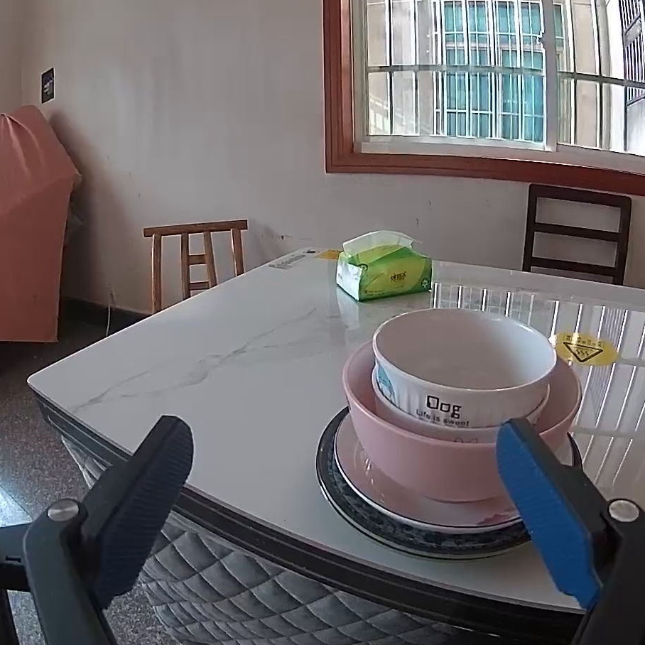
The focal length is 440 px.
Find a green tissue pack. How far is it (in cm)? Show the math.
Position in the image: (379, 263)
Edge pixels: (336, 271), (426, 257)
Size in the image = sqrt((426 - 336)**2 + (271 - 257)**2) = 91 px
Actual size ~ 15.0 cm
Distance from the camera = focal length * actual size / size in the image = 440 * 15.0 / 91 = 72.5 cm
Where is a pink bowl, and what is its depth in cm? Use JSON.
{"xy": [447, 471], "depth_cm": 20.9}
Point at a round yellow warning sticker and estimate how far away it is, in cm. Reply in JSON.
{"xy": [572, 346], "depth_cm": 51.1}
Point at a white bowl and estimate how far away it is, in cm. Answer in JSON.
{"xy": [462, 369], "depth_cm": 28.9}
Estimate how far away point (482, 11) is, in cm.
127.9
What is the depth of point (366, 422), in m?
0.229
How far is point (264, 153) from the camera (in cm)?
159.3
